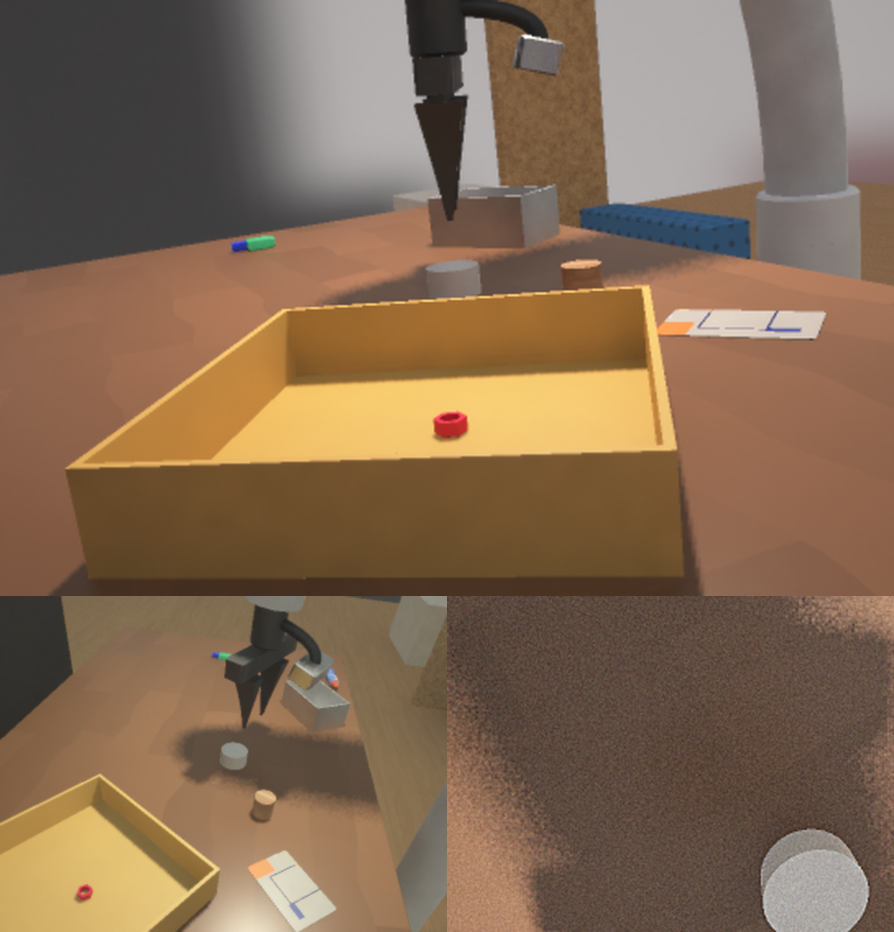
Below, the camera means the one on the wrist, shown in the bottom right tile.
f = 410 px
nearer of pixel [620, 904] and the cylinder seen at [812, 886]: the cylinder seen at [812, 886]
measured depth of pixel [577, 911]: 17 cm
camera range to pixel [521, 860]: 17 cm
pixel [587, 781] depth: 16 cm
